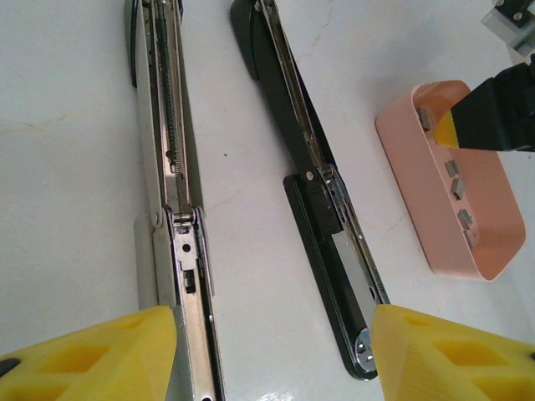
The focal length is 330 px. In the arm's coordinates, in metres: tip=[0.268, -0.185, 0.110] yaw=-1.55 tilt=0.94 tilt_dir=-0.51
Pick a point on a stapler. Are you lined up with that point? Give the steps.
Stapler: at (346, 275)
Going straight down, the gripper lands at: (187, 318)
Error right in the image ≈ 0.110 m
Error up in the image ≈ 0.025 m
Image right, in the arm's axes = (cos(yaw), sin(yaw)) = (cos(-1.55), sin(-1.55)) = (0.021, -1.000)
Image up, in the arm's axes = (-sin(yaw), cos(yaw)) = (1.000, 0.021)
Move = error right * image right + error up * image up = 0.110 * (0.021, -1.000) + 0.025 * (1.000, 0.021) = (0.027, -0.109) m
Goal = tip + move = (0.268, -0.185) + (0.027, -0.109) = (0.295, -0.294) m
Distance to move = sqrt(0.027^2 + (-0.109)^2) = 0.112 m
Lined up (within 0.02 m)? 0.112 >= 0.02, so no
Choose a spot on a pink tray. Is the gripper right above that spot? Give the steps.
Pink tray: at (413, 158)
Going straight down, the gripper lands at: (187, 318)
Error right in the image ≈ 0.191 m
Error up in the image ≈ 0.127 m
Image right, in the arm's axes = (cos(yaw), sin(yaw)) = (cos(-1.55), sin(-1.55)) = (0.021, -1.000)
Image up, in the arm's axes = (-sin(yaw), cos(yaw)) = (1.000, 0.021)
Move = error right * image right + error up * image up = 0.191 * (0.021, -1.000) + 0.127 * (1.000, 0.021) = (0.131, -0.188) m
Goal = tip + move = (0.268, -0.185) + (0.131, -0.188) = (0.399, -0.373) m
Distance to move = sqrt(0.131^2 + (-0.188)^2) = 0.229 m
Lined up (within 0.02 m)? 0.229 >= 0.02, so no
